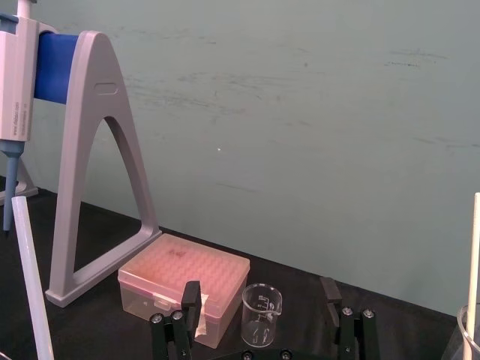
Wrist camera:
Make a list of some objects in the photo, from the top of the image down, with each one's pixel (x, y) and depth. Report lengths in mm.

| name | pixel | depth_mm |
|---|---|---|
| white and blue micropipette | [19, 34] | 277 |
| gray pipette stand | [97, 91] | 285 |
| gray pipette stand | [25, 187] | 517 |
| pink pipette tip box | [154, 280] | 288 |
| small glass beaker | [262, 302] | 301 |

